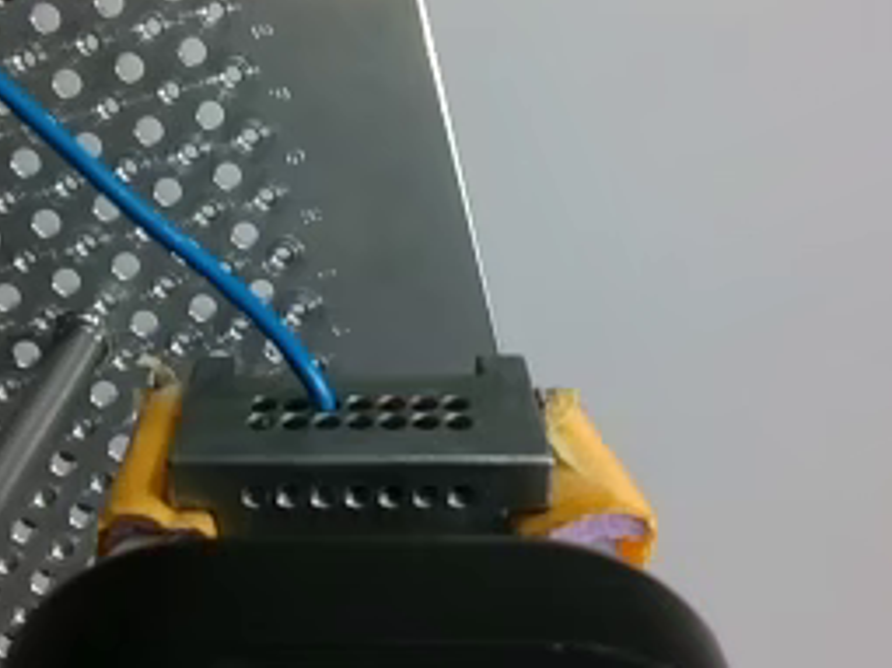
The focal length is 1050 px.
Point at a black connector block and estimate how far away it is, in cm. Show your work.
Pixel: (365, 442)
Endpoints: (173, 447), (547, 447)
Size in the image = 547 - 173 = 374 px
Real size: about 4.0 cm
Depth = focal length * real size / size in the image = 1050 * 4.0 / 374 = 11.2 cm
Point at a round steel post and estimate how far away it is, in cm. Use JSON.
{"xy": [5, 477], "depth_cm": 23.6}
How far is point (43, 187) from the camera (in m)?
0.335
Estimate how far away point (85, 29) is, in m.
0.324
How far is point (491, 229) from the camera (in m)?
0.351
